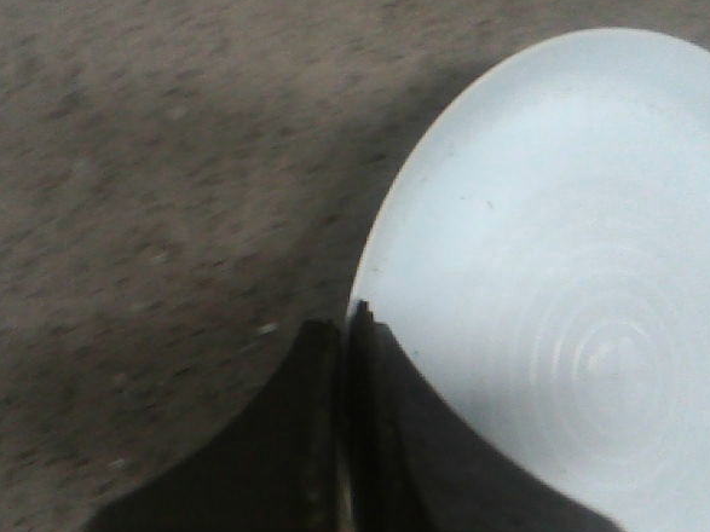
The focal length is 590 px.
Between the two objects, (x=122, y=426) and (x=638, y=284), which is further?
(x=638, y=284)

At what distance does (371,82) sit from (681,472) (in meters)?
0.15

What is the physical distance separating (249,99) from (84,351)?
86 millimetres

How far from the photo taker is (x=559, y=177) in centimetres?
18.2

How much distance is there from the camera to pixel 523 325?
17.3cm

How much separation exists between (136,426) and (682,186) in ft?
0.60

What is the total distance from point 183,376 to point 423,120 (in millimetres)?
109

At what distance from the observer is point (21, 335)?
15.6 centimetres

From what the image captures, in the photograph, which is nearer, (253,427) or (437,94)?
(253,427)

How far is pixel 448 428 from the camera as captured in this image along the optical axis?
0.08 m

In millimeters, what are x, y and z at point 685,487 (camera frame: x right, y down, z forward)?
(99, 67, 185)

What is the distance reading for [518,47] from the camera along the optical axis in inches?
8.25

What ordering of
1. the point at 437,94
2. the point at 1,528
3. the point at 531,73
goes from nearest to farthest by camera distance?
the point at 1,528 < the point at 531,73 < the point at 437,94

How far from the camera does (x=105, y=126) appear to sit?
170 mm

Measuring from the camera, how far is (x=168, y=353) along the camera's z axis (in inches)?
6.43

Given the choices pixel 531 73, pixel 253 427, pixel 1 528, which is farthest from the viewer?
pixel 531 73

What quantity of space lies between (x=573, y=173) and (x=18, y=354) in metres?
0.17

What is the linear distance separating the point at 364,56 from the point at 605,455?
14.3 cm

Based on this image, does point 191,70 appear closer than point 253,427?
No

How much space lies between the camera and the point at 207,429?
0.16 m

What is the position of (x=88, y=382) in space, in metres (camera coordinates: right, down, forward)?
(-0.070, 0.031, 0.158)

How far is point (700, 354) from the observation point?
190mm

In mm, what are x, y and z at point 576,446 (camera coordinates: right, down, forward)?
(63, 51, 175)
